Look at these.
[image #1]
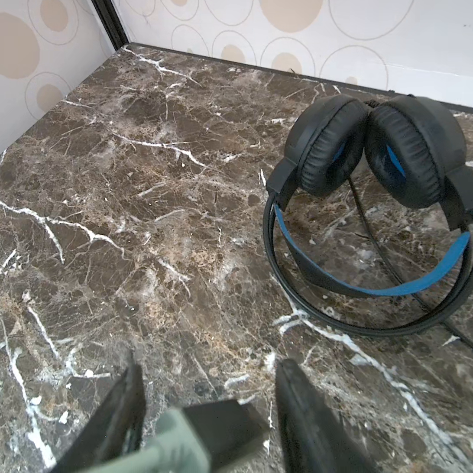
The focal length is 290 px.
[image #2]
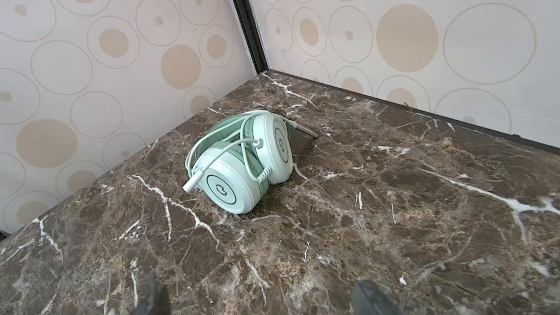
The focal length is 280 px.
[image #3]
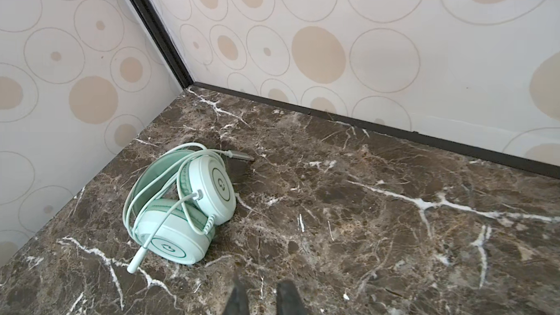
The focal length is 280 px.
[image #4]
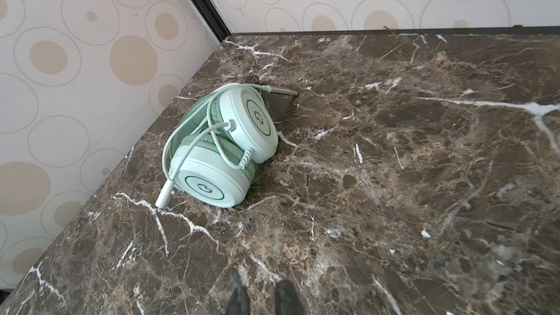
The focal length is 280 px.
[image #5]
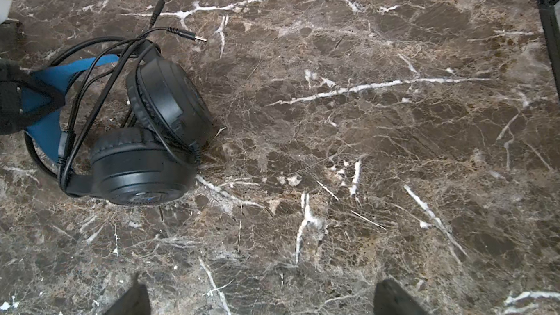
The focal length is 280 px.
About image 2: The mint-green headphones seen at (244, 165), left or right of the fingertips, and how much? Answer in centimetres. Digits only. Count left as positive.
2.0

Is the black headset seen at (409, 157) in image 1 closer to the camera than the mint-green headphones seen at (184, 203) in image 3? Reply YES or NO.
YES

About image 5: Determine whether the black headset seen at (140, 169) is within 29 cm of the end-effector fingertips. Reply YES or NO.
YES

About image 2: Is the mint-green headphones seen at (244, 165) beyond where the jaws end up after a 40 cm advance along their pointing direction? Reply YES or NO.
NO

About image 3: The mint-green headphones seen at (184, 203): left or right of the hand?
left

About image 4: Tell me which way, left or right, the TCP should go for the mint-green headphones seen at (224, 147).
left

